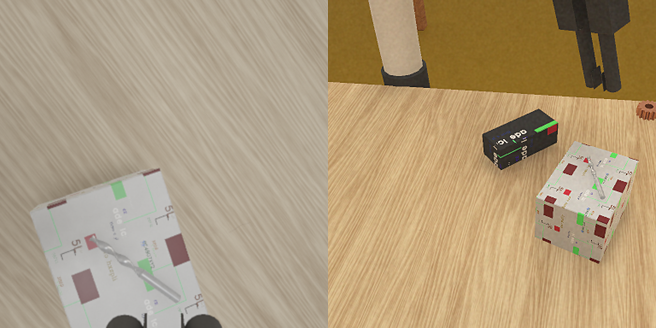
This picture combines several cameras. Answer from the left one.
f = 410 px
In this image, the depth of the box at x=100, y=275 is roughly twenty-five centimetres.
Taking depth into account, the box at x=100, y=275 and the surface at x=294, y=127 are twenty-two centimetres apart.
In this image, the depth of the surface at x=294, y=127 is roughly thirty-seven centimetres.
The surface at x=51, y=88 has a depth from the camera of thirty-two centimetres.
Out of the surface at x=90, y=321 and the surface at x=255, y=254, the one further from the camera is the surface at x=255, y=254.
